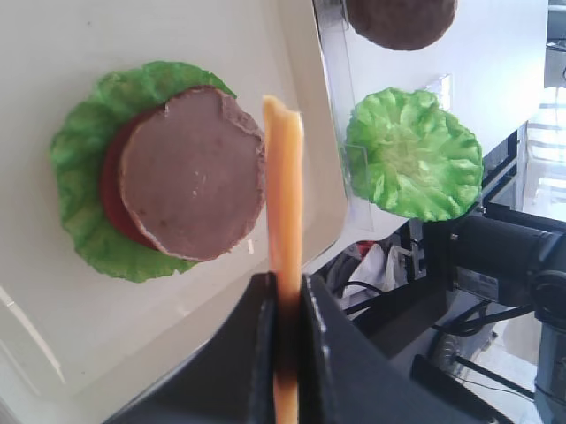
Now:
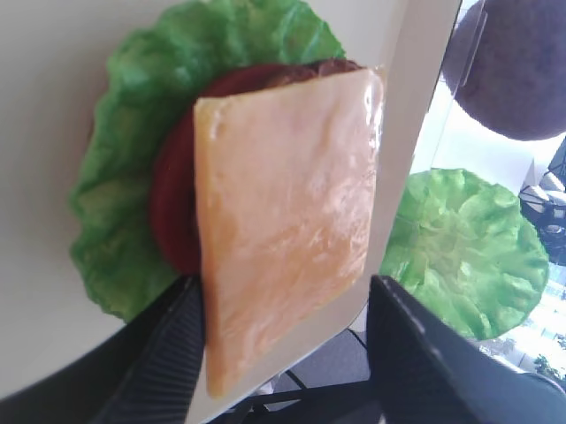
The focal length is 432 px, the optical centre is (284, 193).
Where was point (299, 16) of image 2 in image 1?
[157, 70]
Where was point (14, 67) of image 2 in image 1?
[14, 171]
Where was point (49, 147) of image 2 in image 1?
[52, 201]
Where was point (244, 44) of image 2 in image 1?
[127, 105]
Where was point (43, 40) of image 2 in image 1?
[22, 151]
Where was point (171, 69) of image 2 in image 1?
[84, 141]
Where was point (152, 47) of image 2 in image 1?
[68, 136]
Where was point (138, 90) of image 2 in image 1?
[70, 161]
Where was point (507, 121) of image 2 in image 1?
[399, 39]
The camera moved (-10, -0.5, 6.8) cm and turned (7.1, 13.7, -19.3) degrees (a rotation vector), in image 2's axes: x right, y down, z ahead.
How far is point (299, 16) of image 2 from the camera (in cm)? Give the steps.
Same point in image 1: (157, 70)
Lens distortion: small
With the camera's turn undone = (157, 70) rotated by (-7.1, -13.7, 19.3) degrees = (87, 62)
Parallax in x = 87 - 299 = -212 px
Pixels from centre = 87 - 284 = -197 px
Depth = (focal length * move right - pixels from centre * move ahead) / parallax = (432 * (-10) - (-197) * 6.8) / (-212) = (-4320 - (-1339.6)) / (-212) = -2980.4 / (-212) = 14.1 cm
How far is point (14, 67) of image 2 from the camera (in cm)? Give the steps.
Same point in image 1: (14, 171)
Lens distortion: small
With the camera's turn undone = (14, 171) rotated by (-7.1, -13.7, 19.3) degrees = (-132, 100)
Parallax in x = -132 - 14 = -146 px
Pixels from centre = -132 - 284 = -416 px
Depth = (focal length * move right - pixels from centre * move ahead) / parallax = (432 * (-10) - (-416) * 6.8) / (-146) = (-4320 - (-2828.8)) / (-146) = -1491.2 / (-146) = 10.2 cm
